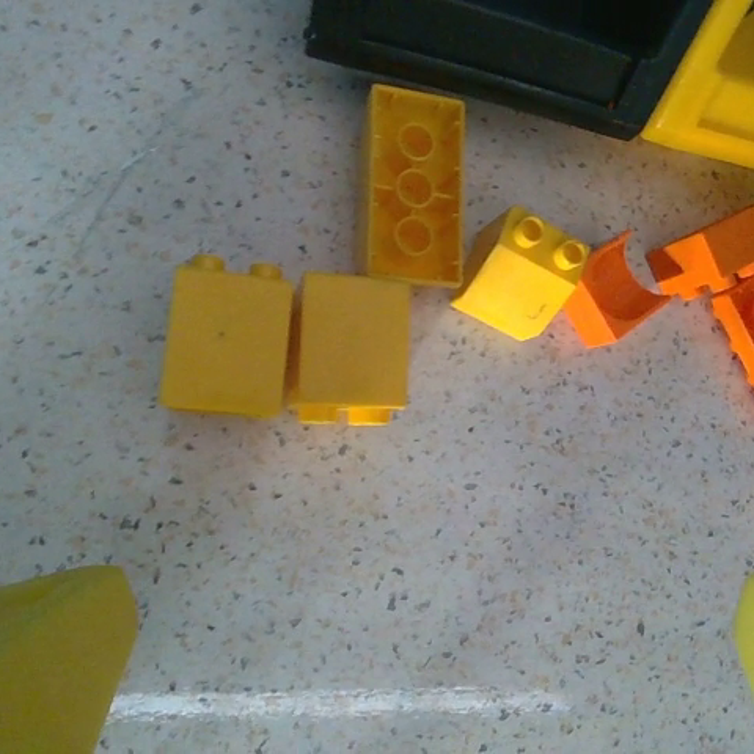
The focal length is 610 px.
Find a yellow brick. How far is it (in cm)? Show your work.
Location: (352, 329)
Endpoints: (292, 347), (408, 352)
Apparent size = √((408 − 292)² + (352 − 347)²) = 116 px
Real size ≈ 3.3 cm
Distance from the camera = focal length × real size / apparent size = 610 × 3.3 / 116 = 17.4 cm
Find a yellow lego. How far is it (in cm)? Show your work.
Location: (226, 336)
Endpoints: (220, 412), (233, 274)
Apparent size = √((233 − 220)² + (412 − 274)²) = 139 px
Real size ≈ 3.8 cm
Distance from the camera = focal length × real size / apparent size = 610 × 3.8 / 139 = 16.7 cm
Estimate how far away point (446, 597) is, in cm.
21.0
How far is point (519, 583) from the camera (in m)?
0.219
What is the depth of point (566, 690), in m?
0.221
